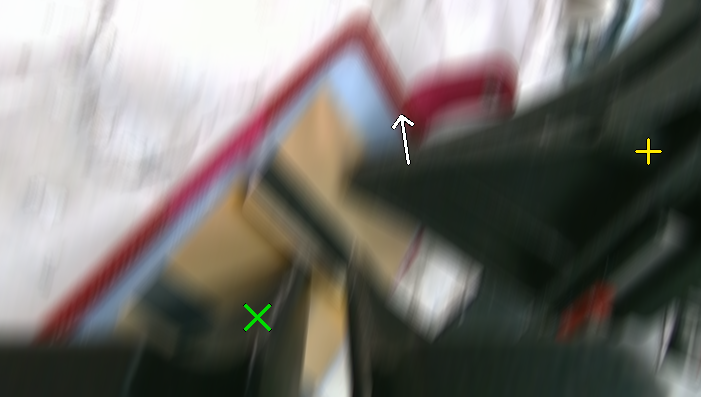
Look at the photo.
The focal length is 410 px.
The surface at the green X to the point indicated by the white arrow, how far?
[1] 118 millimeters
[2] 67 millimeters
1
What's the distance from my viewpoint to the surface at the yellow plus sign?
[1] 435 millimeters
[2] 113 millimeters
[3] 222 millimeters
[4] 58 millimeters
2
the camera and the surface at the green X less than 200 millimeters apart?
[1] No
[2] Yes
2
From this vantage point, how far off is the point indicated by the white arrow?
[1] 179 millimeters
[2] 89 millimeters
1
